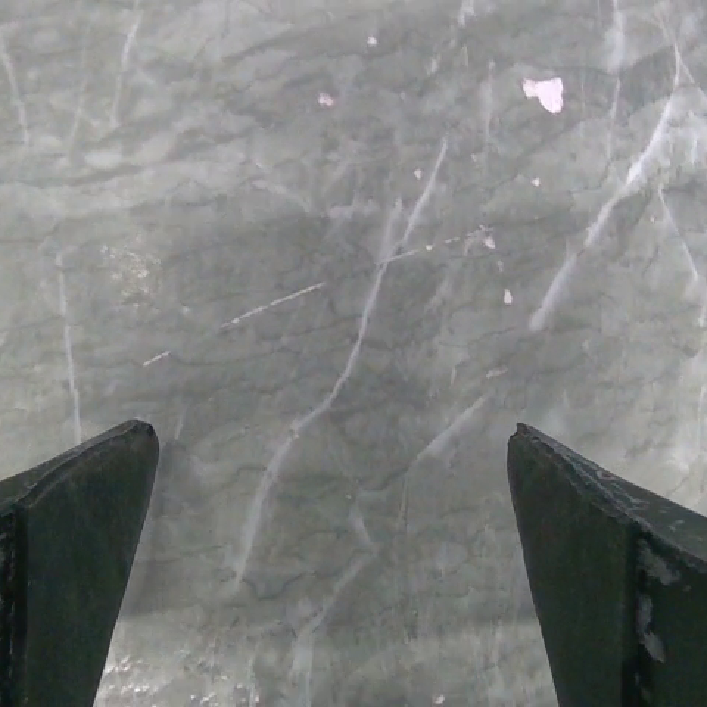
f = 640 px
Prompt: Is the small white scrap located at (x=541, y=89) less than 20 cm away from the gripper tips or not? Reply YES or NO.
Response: YES.

